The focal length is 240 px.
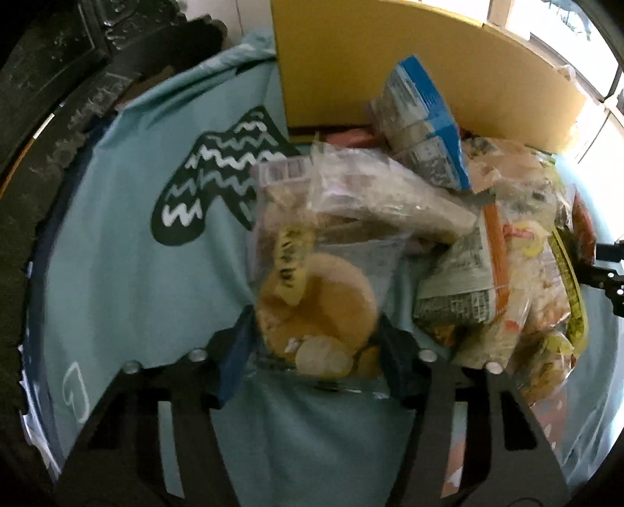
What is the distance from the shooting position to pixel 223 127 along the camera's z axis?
20.3cm

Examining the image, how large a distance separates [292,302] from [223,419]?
80 millimetres

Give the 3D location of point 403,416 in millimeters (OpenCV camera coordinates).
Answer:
(47, 86, 94)

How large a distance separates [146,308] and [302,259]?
4.59 inches

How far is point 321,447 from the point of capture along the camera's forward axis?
9.0 centimetres

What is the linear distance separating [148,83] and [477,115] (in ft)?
1.475

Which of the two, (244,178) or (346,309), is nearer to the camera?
(346,309)

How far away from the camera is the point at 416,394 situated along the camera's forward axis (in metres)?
0.060

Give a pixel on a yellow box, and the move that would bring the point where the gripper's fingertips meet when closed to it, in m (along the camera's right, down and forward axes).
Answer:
(386, 68), offset (0.050, -0.154, -0.011)

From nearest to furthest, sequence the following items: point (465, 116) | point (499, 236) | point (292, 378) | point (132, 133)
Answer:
point (499, 236)
point (292, 378)
point (465, 116)
point (132, 133)

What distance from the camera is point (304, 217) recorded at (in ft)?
0.323

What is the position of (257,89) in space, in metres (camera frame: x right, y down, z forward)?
(-0.064, -0.186, 0.232)

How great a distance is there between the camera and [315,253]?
0.334ft

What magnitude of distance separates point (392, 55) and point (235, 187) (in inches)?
5.73

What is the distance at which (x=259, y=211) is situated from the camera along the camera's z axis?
0.134 metres

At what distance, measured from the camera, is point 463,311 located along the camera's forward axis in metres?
0.090

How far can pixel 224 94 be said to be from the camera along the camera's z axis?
22.9cm

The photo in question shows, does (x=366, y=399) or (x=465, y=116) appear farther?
(x=465, y=116)

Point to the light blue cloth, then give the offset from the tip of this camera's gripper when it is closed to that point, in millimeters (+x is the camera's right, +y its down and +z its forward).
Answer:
[137, 273], offset (-127, -16, 11)
